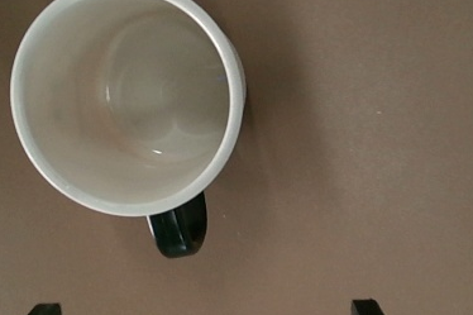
Before the grasp: does the mug near (x=127, y=95) fit within a 2 in grip aperture? (yes/no)
Answer: no
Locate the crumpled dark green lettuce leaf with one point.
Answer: This photo doesn't show any crumpled dark green lettuce leaf.
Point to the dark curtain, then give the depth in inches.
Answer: No dark curtain in view, so I can't say.
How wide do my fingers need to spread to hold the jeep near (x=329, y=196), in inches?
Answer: I don't see any jeep in this image.
